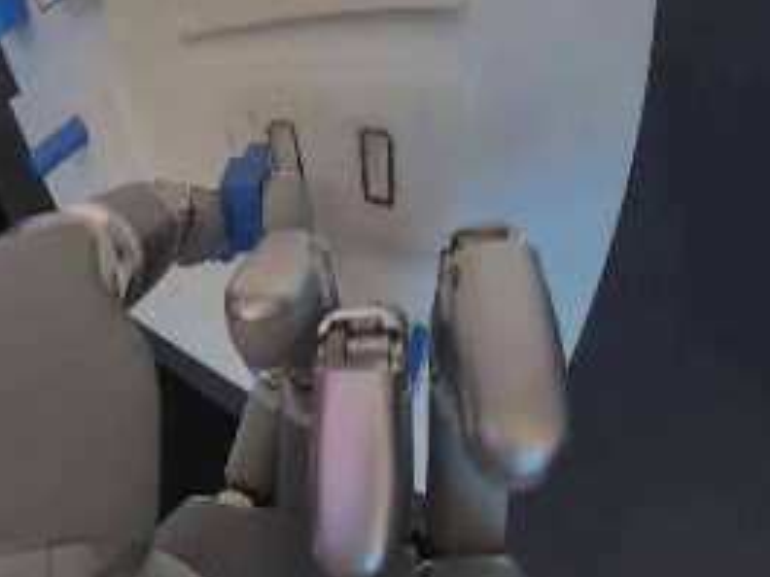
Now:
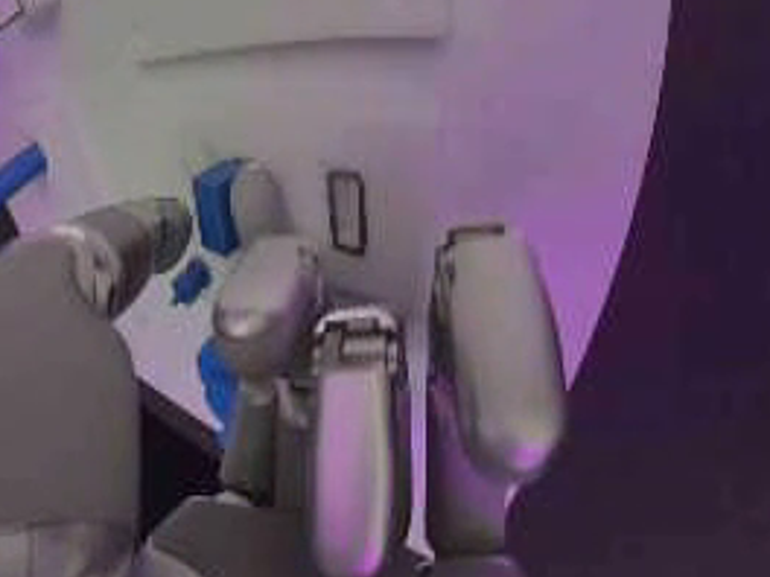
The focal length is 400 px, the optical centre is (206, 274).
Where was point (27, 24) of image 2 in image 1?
[72, 4]
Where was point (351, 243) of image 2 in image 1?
[381, 195]
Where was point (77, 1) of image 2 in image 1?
out of view
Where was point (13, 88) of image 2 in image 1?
[55, 66]
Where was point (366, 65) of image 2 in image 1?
[392, 35]
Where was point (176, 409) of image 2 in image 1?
[209, 376]
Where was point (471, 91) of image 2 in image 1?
[485, 57]
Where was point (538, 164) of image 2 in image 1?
[546, 121]
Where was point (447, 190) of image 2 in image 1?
[466, 147]
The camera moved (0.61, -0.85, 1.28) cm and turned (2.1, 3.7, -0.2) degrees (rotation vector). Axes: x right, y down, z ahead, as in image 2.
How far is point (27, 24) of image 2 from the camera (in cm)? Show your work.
Match in image 1: (72, 4)
Lens distortion: too large to triangulate
Depth ≈ 18.3 cm
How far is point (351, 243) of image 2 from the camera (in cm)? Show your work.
Match in image 1: (381, 195)
Lens distortion: too large to triangulate
Depth ≈ 12.0 cm
